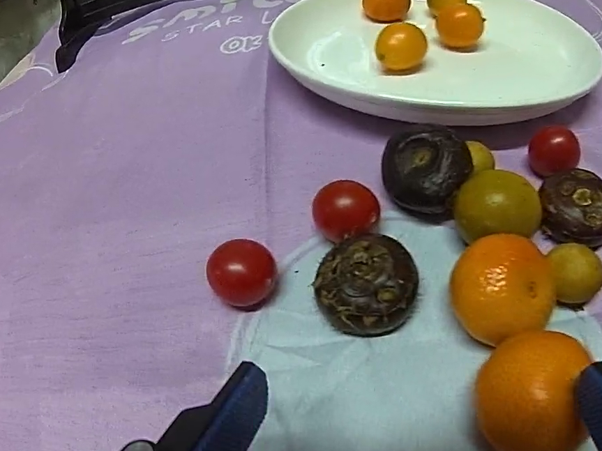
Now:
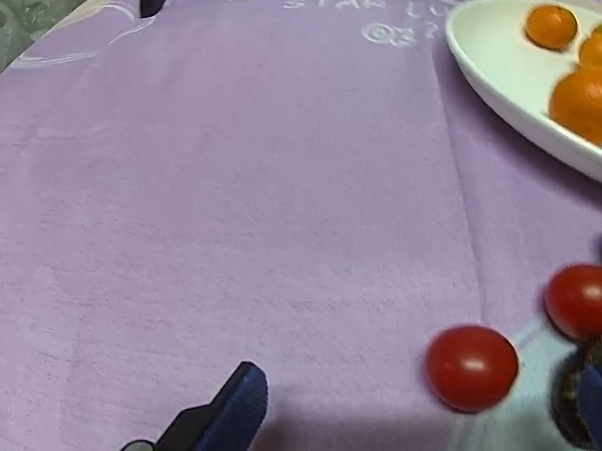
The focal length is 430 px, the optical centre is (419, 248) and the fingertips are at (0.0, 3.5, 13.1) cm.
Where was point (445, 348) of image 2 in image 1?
[216, 259]
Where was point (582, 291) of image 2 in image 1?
[335, 202]
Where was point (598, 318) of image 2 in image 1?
[350, 222]
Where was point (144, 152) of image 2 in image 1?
[57, 172]
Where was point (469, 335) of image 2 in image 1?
[232, 246]
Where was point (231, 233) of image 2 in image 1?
[108, 214]
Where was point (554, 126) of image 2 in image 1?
[347, 83]
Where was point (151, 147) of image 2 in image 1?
[61, 167]
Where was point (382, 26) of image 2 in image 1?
[237, 38]
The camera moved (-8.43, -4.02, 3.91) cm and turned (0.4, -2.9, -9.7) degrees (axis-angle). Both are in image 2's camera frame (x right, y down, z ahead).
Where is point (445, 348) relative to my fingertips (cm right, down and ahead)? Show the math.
In image 1: (216, 259)
Lens distortion: too large to triangulate
Depth ≈ 13.1 cm
Right of the camera = (x − centre x) × depth / focal length = (445 − 419) × 13.1 / 430 = 0.8 cm
Down from the camera = (y − centre y) × depth / focal length = (348 − 248) × 13.1 / 430 = 3.0 cm
Offset = (right, down, depth) − fingertips = (0.8, 3.0, 13.1) − (0.0, 3.5, 13.1) = (0.8, -0.5, 0.0) cm
Is that point where the fingertips would close? yes
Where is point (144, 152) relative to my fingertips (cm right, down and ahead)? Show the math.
In image 1: (57, 172)
Lens distortion: too large to triangulate
Depth ≈ 18.8 cm
Right of the camera ≈ -14.4 cm
Down from the camera ≈ -5.0 cm
Offset = (right, down, depth) − fingertips = (-14.4, -5.0, 18.8) − (0.0, 3.5, 13.1) = (-14.4, -8.5, 5.7) cm
Is that point where the fingertips would close? no
